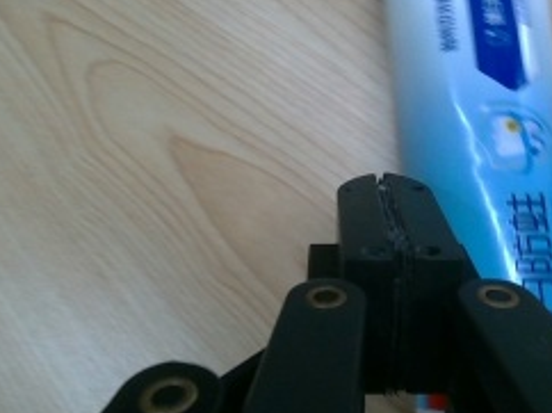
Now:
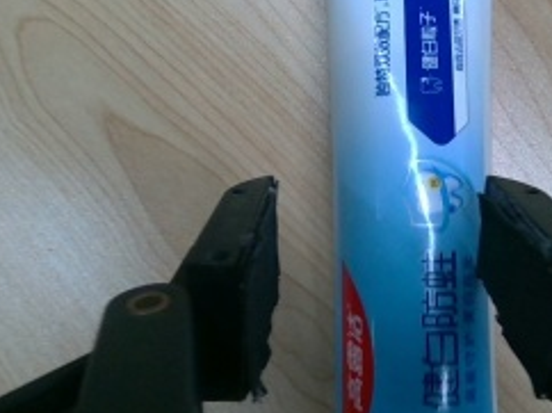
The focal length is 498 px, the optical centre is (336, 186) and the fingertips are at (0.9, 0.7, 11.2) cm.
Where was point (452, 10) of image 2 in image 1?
out of view
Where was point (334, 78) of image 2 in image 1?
[397, 47]
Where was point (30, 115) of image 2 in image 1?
[99, 147]
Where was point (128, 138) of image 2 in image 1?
[194, 156]
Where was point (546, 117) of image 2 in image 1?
out of view
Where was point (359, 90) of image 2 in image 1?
[425, 48]
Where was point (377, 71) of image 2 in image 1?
[442, 30]
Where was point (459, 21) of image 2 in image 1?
out of view
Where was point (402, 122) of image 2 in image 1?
[473, 72]
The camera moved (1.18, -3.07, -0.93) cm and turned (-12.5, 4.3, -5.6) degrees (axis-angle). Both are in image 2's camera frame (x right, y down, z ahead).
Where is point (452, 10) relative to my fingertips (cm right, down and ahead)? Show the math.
In image 1: out of view, so can't triangulate
Estimated depth ≈ 11.9 cm
Right of the camera = (x − centre x) × depth ÷ focal length = (452 − 336) × 11.9 ÷ 498 = 2.8 cm
Down from the camera = (y − centre y) × depth ÷ focal length = (10 − 186) × 11.9 ÷ 498 = -4.2 cm
Offset = (right, down, depth) − fingertips = (2.8, -4.2, 11.9) − (0.9, 0.7, 11.2) = (1.9, -4.9, 0.7) cm
Between the fingers? no
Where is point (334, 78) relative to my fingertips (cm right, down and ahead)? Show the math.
In image 1: (397, 47)
Lens distortion: small
Corrected for the turn = (397, 47) rotated by (12.5, -4.3, 5.6) degrees = (383, -72)
Disparity in y = -72 − 78 = -150 px
Pixels from centre = -72 − 186 = -258 px
Depth = (focal length × move down − pixels from centre × move ahead) ÷ disparity = (498 × (-3.07) − (-258) × (-0.93)) ÷ (-150) = (-1528.86 − 239.94) ÷ (-150) = -1768.8 ÷ (-150) = 11.8 cm
Right of the camera = (x − centre x) × depth ÷ focal length = (334 − 336) × 11.8 ÷ 498 = 0.0 cm
Down from the camera = (y − centre y) × depth ÷ focal length = (78 − 186) × 11.8 ÷ 498 = -2.6 cm
Offset = (right, down, depth) − fingertips = (0.0, -2.6, 11.8) − (0.9, 0.7, 11.2) = (-0.9, -3.3, 0.6) cm
Between the fingers? no
